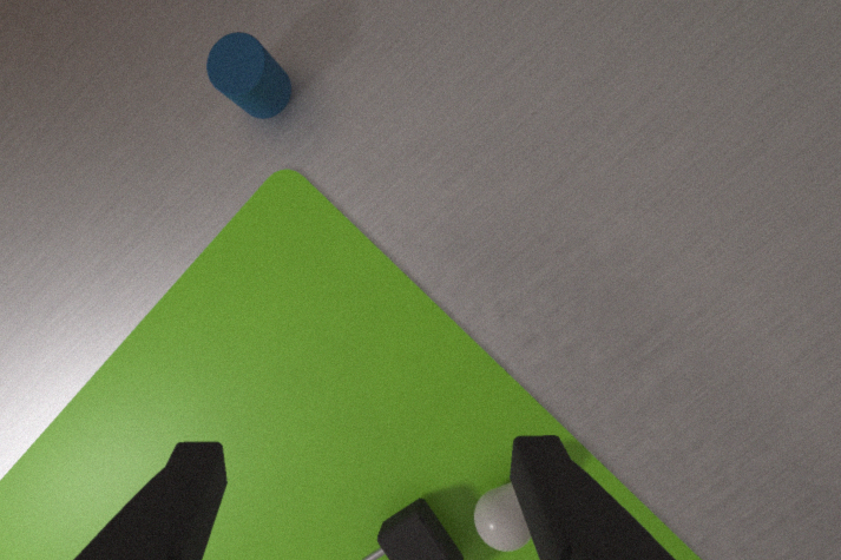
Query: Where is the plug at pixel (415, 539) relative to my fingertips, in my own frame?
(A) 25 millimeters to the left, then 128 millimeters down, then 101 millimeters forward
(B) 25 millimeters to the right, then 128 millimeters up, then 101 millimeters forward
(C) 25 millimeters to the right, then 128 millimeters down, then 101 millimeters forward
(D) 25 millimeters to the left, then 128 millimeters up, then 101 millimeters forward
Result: C
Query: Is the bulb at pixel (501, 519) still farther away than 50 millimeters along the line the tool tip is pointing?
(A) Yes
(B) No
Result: A
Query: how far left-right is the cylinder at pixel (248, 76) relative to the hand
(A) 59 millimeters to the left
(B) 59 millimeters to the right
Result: A
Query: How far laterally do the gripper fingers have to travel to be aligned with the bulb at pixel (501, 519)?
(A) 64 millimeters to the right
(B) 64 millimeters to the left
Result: A
